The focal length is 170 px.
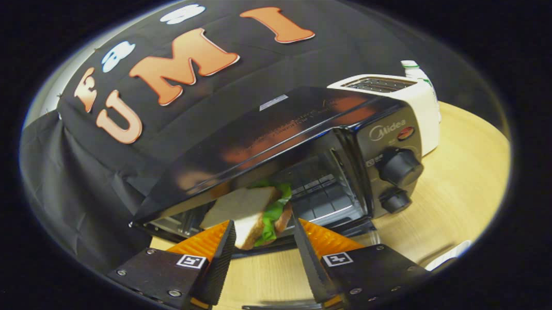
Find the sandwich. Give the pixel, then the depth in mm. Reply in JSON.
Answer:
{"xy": [252, 214], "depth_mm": 192}

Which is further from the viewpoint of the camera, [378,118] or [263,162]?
[263,162]

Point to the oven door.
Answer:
(260,247)

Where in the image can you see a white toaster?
(409, 100)

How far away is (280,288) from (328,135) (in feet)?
0.773

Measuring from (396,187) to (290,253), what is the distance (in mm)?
180

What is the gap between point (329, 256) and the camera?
76mm

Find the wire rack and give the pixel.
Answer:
(325, 193)

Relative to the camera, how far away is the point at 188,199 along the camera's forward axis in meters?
0.138

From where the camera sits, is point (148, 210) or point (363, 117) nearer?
point (363, 117)

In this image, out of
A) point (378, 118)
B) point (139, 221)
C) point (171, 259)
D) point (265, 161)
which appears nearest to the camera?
point (171, 259)

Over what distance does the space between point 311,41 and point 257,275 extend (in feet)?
2.357

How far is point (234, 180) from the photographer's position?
126mm

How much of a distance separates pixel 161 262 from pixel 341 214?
199 millimetres

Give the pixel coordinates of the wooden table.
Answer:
(451,193)

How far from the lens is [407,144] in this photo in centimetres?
9.8

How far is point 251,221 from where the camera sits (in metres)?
0.182

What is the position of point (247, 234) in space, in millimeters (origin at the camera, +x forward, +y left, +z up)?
(167, 31, -101)

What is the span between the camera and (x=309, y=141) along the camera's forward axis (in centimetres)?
10.9

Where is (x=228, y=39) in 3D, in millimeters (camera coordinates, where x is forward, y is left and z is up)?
(397, 140, 425)

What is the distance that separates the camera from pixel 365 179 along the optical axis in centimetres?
11.9

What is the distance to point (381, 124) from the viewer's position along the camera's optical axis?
3.50 inches

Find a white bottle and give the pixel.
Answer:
(415, 69)
